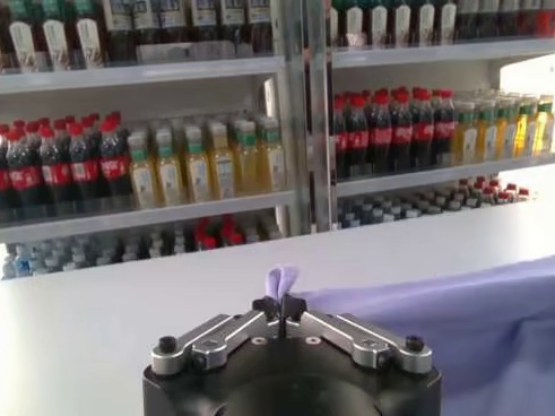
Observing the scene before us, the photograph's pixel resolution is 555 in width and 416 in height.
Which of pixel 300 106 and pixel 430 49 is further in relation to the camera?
pixel 430 49

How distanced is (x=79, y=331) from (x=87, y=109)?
1066 millimetres

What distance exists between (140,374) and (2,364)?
4.93 inches

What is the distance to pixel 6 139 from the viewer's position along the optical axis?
0.912 metres

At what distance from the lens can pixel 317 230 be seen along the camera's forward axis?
3.313 ft

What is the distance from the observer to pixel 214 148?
3.305 ft

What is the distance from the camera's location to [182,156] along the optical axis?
1.010 meters

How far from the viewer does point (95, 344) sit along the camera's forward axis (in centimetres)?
31.6

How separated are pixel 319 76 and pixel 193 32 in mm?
345

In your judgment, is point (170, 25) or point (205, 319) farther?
point (170, 25)

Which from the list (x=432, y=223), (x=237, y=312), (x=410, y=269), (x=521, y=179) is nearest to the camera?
(x=237, y=312)

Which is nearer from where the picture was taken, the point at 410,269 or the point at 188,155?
the point at 410,269

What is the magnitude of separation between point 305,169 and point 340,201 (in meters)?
0.437

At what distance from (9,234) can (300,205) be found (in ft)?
2.470

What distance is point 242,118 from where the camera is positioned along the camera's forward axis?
1.127 metres

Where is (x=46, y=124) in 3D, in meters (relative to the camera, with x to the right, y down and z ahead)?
(-0.616, -0.221, 0.958)

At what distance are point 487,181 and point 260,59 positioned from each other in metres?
0.984

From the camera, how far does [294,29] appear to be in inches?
37.11

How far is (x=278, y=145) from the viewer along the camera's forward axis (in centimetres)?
104.1

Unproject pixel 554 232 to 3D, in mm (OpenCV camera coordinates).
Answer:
(352, 31, 492)

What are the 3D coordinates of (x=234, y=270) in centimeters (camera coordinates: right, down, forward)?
(-5.1, 7.4, 43.7)

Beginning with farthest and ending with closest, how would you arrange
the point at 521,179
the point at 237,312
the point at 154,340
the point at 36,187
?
the point at 521,179, the point at 36,187, the point at 237,312, the point at 154,340

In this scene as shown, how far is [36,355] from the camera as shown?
30.4 cm
